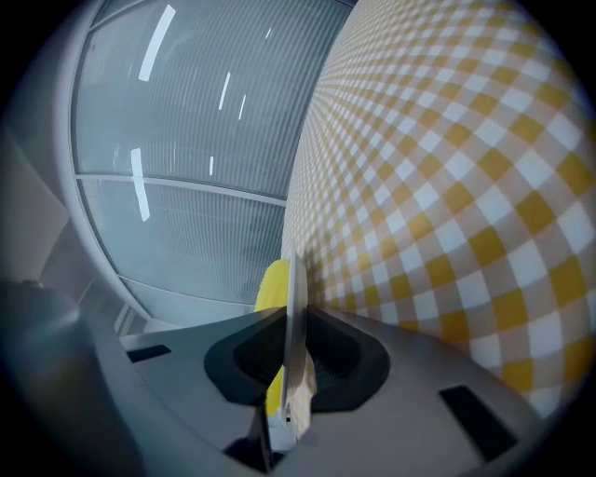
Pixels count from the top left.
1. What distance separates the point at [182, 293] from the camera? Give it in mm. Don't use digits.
one thousand fifty-one millimetres
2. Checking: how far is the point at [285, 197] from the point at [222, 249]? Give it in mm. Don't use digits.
five hundred eighteen millimetres
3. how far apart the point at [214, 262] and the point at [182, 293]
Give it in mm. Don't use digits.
six hundred sixty-seven millimetres
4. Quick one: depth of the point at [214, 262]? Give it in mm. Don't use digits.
eight hundred seventy-two millimetres
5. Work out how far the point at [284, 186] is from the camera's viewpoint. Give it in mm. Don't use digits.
six hundred forty-eight millimetres
